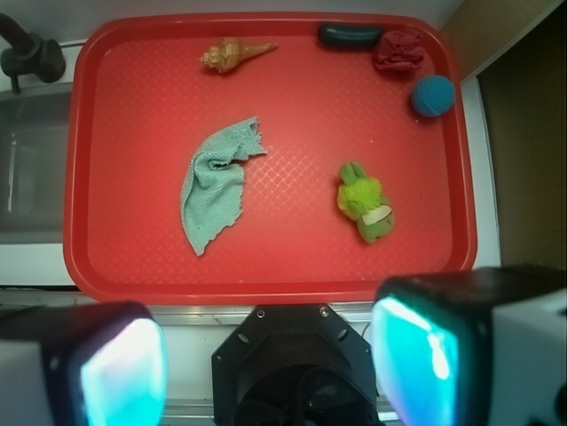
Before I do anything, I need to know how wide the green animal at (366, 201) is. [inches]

1.6 inches

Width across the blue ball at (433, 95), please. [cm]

It's about 4.3 centimeters across.

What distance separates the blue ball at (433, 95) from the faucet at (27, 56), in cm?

Best guess: 40.9 centimeters.

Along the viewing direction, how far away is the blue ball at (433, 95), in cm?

28.2 centimeters or so.

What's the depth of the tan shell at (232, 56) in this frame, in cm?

Its depth is about 28.5 centimeters.

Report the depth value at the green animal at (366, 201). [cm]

Looks like 26.0 centimeters.

